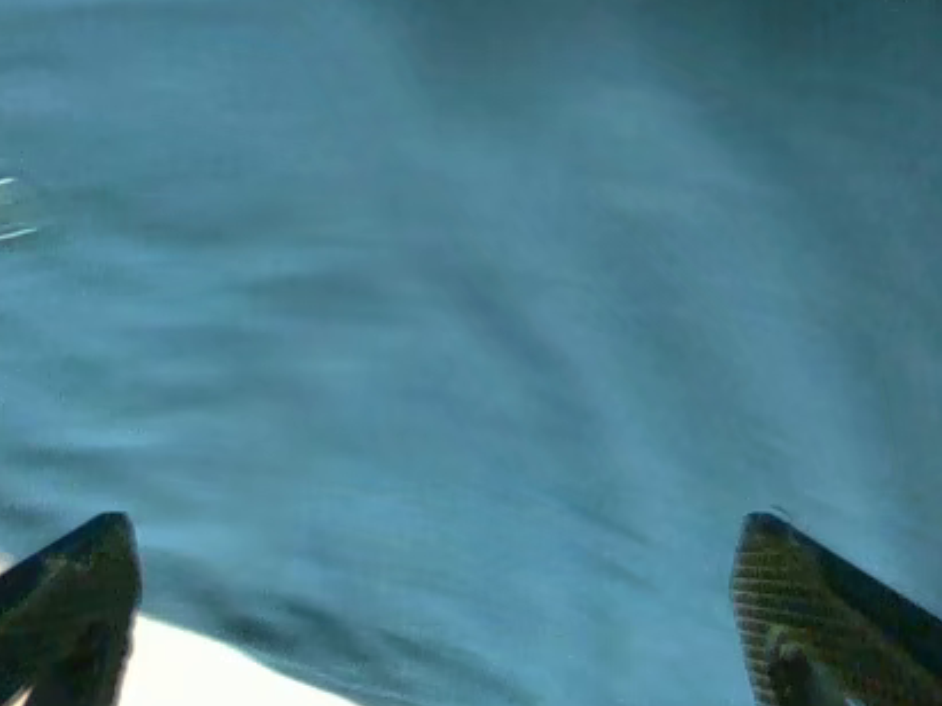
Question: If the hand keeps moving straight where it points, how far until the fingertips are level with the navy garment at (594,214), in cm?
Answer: 13.0 centimetres

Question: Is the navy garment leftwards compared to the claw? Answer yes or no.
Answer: no

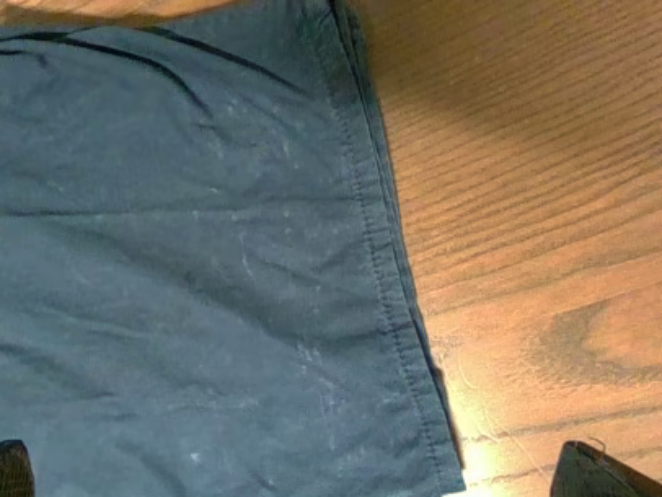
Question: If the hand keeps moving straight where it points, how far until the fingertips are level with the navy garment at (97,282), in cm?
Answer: 21.1 centimetres

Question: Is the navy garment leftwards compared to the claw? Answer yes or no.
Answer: yes

